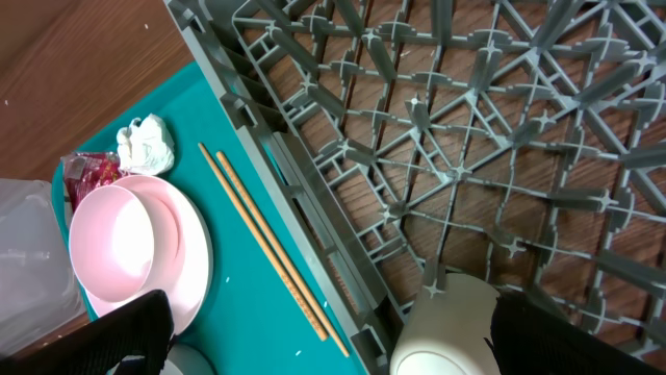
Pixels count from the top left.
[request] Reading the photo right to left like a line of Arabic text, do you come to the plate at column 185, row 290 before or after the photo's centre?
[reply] After.
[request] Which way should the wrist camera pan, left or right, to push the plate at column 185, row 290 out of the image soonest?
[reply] Right.
